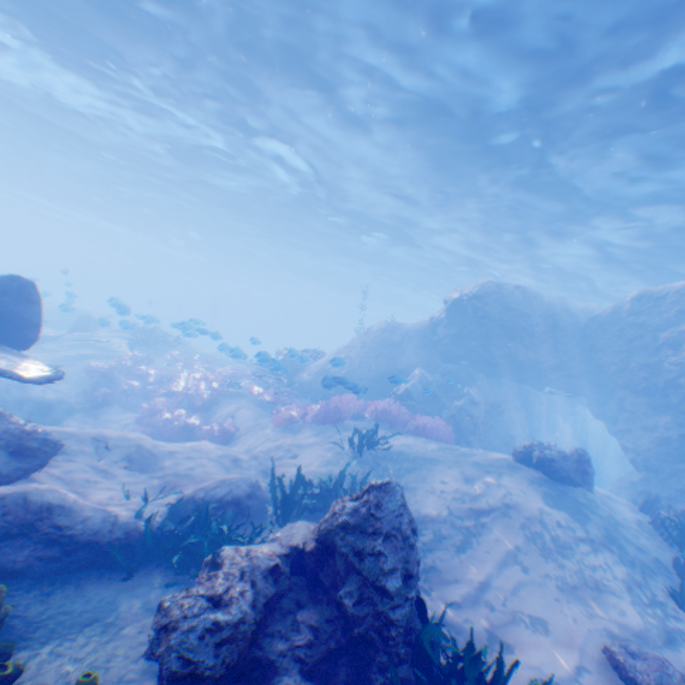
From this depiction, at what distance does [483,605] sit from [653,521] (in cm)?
750

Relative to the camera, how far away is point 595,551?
8372 millimetres

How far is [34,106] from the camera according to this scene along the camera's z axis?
25682 mm

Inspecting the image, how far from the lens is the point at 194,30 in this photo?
15302 millimetres

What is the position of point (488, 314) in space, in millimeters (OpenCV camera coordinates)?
(6033, -1108, 18057)

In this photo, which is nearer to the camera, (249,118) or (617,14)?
(617,14)

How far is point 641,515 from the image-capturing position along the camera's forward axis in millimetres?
11614

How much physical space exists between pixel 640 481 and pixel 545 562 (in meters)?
10.3

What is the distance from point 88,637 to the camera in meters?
4.93

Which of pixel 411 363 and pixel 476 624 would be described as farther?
pixel 411 363

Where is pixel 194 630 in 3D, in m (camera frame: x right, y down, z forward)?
(-1.17, 2.33, 3.69)

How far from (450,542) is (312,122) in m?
16.7

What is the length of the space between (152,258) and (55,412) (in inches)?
2285

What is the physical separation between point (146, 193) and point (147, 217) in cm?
872

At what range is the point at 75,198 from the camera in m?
45.1

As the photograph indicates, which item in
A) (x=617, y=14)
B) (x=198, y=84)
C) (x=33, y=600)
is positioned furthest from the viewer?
(x=198, y=84)

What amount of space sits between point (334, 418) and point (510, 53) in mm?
11437

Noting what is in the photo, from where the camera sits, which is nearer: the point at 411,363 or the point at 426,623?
the point at 426,623

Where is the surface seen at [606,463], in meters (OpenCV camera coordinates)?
(16.76, 7.67, 27.04)

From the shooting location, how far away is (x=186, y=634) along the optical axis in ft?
12.0

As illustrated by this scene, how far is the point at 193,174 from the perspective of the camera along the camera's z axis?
28.9 m

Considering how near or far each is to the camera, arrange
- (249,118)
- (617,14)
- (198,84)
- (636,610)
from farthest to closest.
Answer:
(249,118)
(198,84)
(617,14)
(636,610)

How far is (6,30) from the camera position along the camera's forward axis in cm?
1889
